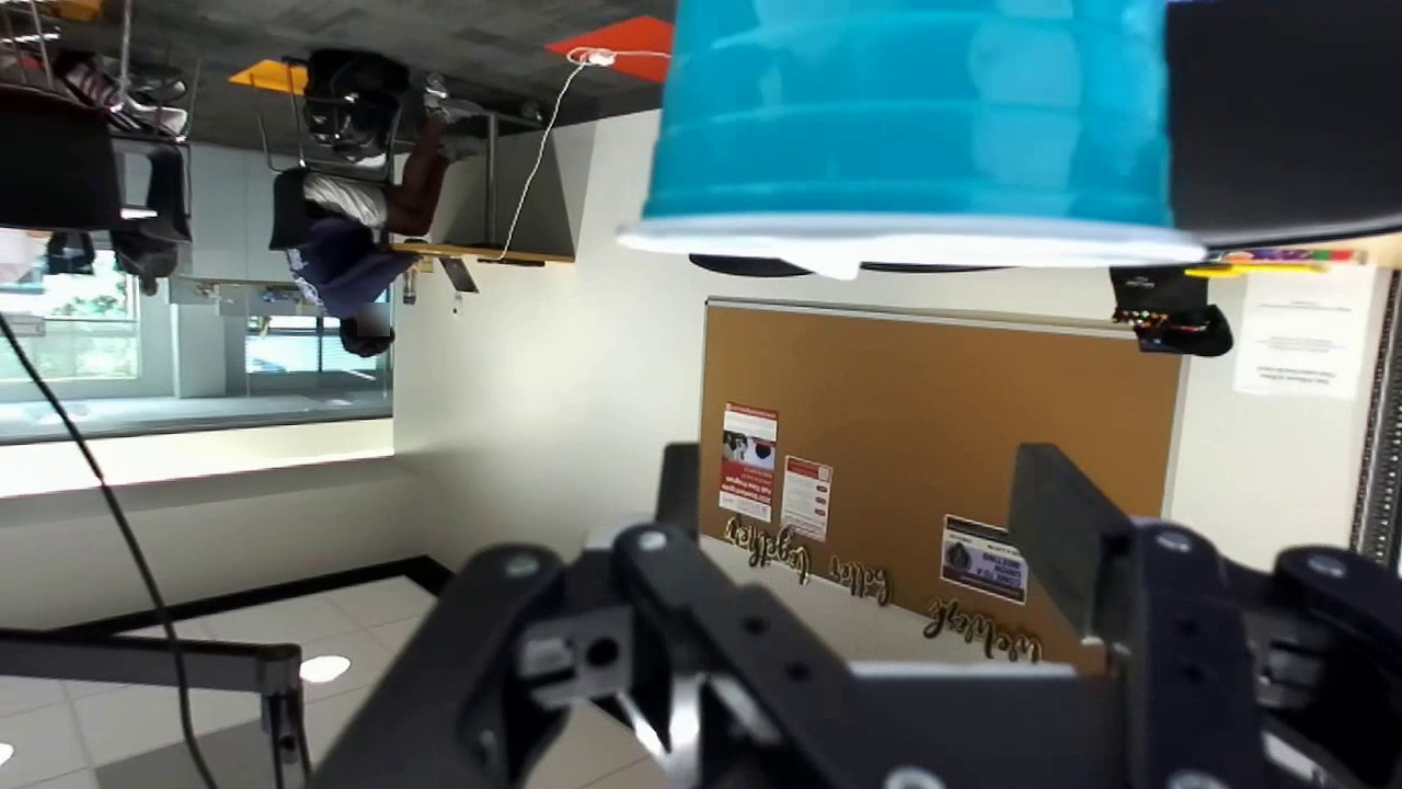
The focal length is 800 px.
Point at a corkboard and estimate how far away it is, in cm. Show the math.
Location: (907, 398)
Endpoints: (911, 609), (946, 322)
Apparent size = sqrt((946 - 911)^2 + (609 - 322)^2) = 289 px
Physical size: about 96.8 cm
Distance = focal length * physical size / apparent size = 800 * 96.8 / 289 = 268.0 cm
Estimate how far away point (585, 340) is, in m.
3.959
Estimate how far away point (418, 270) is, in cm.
497.0
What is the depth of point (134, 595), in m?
4.339
